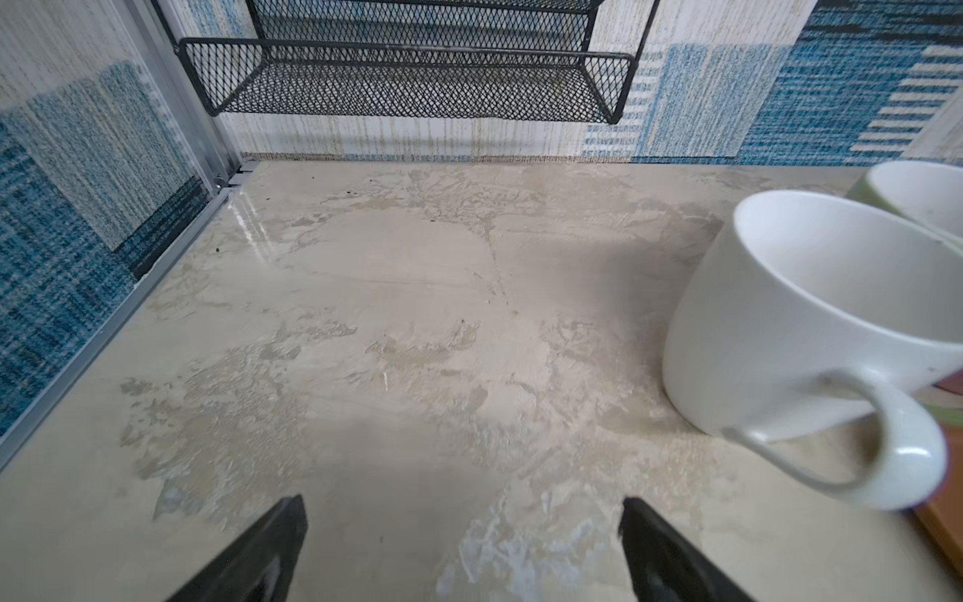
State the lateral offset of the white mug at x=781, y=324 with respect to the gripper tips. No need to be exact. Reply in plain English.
Measured left/right from the fingertips, the white mug at x=781, y=324 sits 5 inches right.
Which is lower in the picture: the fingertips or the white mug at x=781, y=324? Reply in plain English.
The fingertips are lower in the picture.
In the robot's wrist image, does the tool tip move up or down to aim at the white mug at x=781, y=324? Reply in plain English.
To point right at the white mug at x=781, y=324, the image-frame shift for the gripper is up.
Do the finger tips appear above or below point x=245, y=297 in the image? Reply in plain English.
The finger tips appear below point x=245, y=297 in the image.
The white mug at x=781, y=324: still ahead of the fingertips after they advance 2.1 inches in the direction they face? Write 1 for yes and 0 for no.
0
